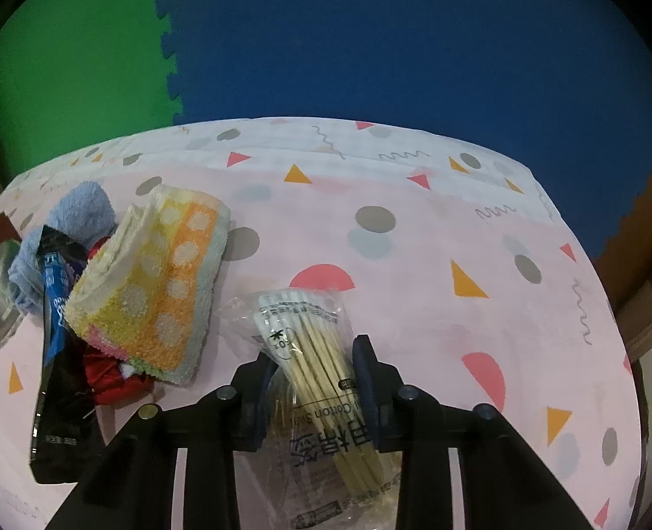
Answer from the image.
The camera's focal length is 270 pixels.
1. Roughly how far is the surface at <401, 343> from the surface at <99, 231> in the actual scene? Reply in plain English.
I get 230 millimeters.
2. Depth estimate for the surface at <99, 231>, please. Reply in plain English.
It's 154 millimeters away.
3. how much further is the surface at <276, 119> than the surface at <307, 353> from the cam
Reply in plain English.
It's 220 millimeters farther away.
